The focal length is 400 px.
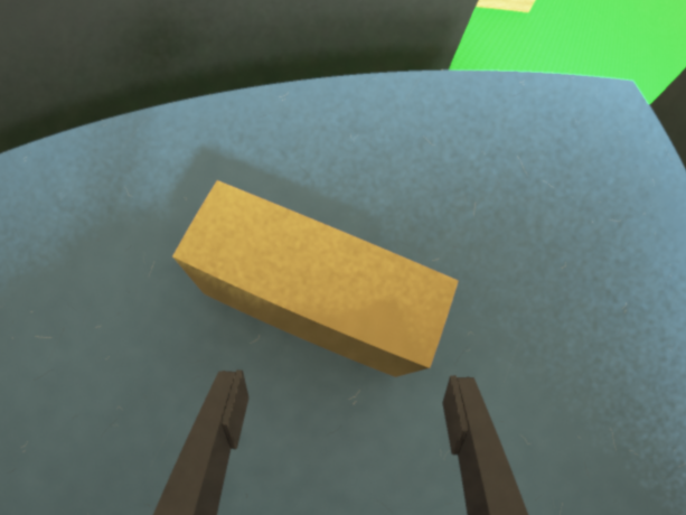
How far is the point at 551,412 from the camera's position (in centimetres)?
21.6

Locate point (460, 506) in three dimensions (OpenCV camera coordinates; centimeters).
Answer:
(6.6, 14.1, 19.3)

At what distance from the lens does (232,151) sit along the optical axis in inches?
10.02

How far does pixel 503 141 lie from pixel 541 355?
0.159 meters

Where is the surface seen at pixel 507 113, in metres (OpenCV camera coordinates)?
(0.133, -0.116, 0.294)

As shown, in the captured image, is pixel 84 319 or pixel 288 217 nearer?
pixel 288 217

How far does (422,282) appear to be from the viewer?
0.170 metres

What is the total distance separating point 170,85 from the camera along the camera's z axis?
2.109 ft

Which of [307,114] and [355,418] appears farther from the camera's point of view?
[307,114]

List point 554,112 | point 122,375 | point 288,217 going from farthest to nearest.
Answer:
point 554,112, point 122,375, point 288,217

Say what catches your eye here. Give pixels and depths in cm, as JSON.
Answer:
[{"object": "block", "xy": [316, 281], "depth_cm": 16.5}]

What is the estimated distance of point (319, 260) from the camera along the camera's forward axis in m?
0.169

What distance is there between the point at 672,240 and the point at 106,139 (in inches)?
18.40

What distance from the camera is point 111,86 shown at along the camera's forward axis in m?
0.593

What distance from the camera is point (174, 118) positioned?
26.0 cm

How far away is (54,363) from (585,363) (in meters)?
0.337

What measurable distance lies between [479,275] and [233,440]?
0.599 ft

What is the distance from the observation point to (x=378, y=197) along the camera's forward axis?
253 millimetres
